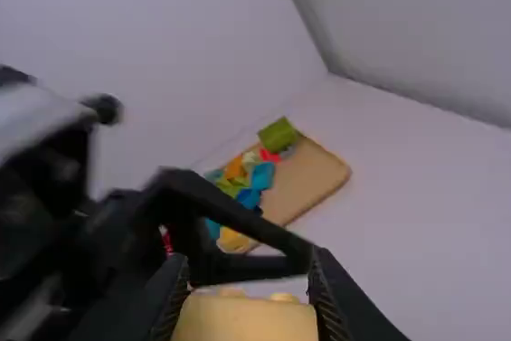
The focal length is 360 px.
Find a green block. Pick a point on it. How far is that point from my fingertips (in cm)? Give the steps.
Where the fingertips would meet: at (252, 270), depth ≈ 9.5 cm
Green block: at (276, 137), depth ≈ 64.9 cm
Ahead = object depth - fingertip depth = 64.9 - 9.5 = 55.4 cm
Right of the fingertips ≈ 4.7 cm
Down from the fingertips ≈ -4.2 cm
Total distance = sqrt(ahead^2 + right^2 + down^2) = sqrt(55.4^2 + 4.7^2 + (-4.2)^2) = 55.8 cm
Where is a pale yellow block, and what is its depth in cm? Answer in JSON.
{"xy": [215, 324], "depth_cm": 7.6}
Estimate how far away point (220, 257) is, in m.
0.190
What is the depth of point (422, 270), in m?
0.341
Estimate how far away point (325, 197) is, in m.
0.505
